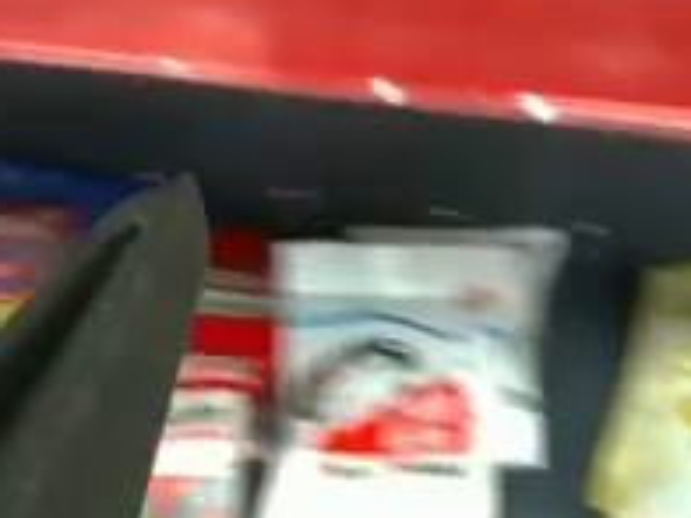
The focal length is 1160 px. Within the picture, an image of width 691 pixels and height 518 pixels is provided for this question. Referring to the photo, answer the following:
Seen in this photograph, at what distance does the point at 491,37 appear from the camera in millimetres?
285

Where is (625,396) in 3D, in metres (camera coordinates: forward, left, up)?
(0.691, -0.172, -0.084)

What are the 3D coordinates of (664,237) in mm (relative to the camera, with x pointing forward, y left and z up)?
(759, -216, 14)

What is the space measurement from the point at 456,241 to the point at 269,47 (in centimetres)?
43.8

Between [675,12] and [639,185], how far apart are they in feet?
1.57

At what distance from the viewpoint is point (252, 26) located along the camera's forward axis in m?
0.31

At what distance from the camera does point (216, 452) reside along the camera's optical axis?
0.68m

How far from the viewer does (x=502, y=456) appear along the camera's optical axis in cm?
66.2

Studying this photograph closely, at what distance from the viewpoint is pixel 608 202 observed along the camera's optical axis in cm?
75.0

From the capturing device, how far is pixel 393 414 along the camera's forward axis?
0.66 metres

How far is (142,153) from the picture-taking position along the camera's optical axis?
2.811 feet

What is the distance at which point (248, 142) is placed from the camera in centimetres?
81.8

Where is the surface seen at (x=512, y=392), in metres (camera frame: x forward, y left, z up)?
(0.685, -0.102, -0.080)

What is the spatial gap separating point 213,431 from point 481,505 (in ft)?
0.52

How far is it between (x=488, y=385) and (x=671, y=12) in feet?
1.37

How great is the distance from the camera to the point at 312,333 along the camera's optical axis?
705mm

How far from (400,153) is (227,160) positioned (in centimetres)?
13.0
